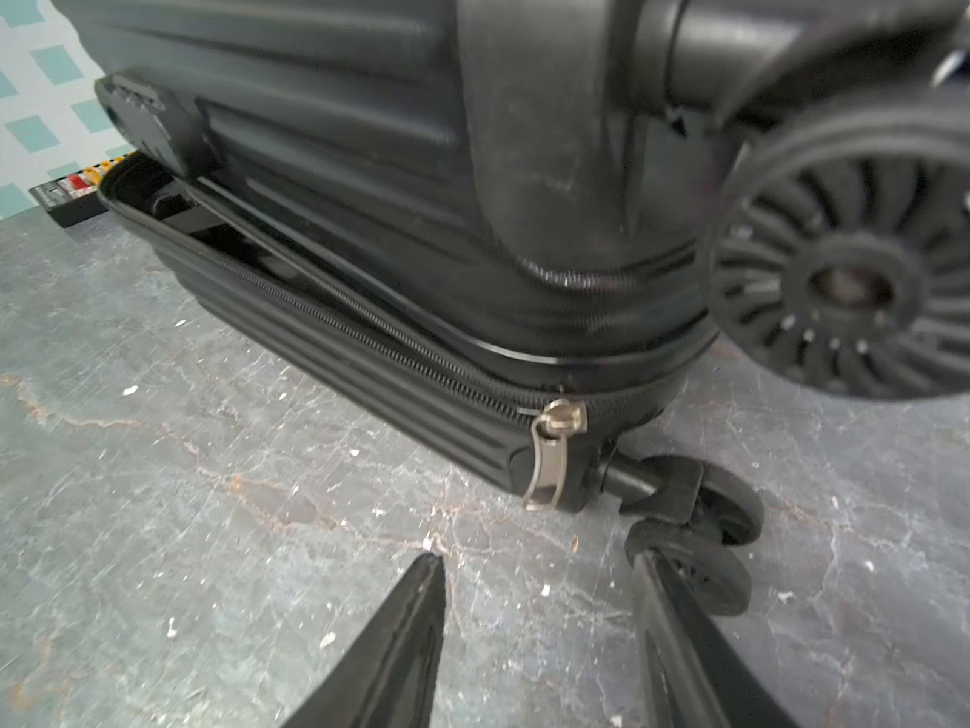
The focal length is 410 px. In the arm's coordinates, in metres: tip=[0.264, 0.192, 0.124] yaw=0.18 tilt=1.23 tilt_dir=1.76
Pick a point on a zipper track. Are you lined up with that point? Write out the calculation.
Zipper track: at (370, 335)
Spot straight below the gripper: (545, 673)
Offset right in the picture ≈ -0.070 m
Offset up in the picture ≈ 0.087 m
Picture right, in the arm's axes = (cos(yaw), sin(yaw)) = (cos(0.18), sin(0.18)) = (0.984, 0.179)
Picture up, in the arm's axes = (-sin(yaw), cos(yaw)) = (-0.179, 0.984)
Move = offset right × picture right + offset up × picture up = -0.070 × (0.984, 0.179) + 0.087 × (-0.179, 0.984) = (-0.084, 0.073) m
Goal = tip + move = (0.264, 0.192) + (-0.084, 0.073) = (0.180, 0.265) m
Distance to move = √((-0.084)² + 0.073²) = 0.111 m
Lined up (within 0.02 m)? 0.111 ≥ 0.02, so no
